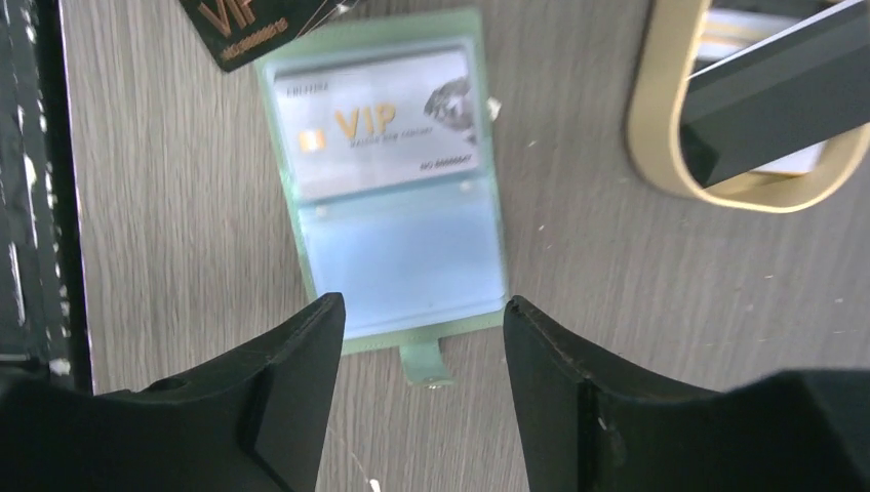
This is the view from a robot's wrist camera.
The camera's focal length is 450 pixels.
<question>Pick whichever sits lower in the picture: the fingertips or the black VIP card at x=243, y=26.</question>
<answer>The fingertips are lower in the picture.</answer>
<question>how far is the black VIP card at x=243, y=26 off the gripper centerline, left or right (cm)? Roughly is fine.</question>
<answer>Around 5 centimeters left.</answer>
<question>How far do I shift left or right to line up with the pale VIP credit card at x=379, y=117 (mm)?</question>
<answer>Estimate: 20 millimeters left.</answer>
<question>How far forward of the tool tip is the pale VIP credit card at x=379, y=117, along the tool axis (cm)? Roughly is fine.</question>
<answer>9 centimeters ahead.</answer>
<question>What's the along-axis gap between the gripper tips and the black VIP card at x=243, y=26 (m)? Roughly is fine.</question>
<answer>0.04 meters along the approach axis.</answer>
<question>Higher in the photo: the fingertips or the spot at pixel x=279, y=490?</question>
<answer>In the photo, the fingertips appear higher than the spot at pixel x=279, y=490.</answer>
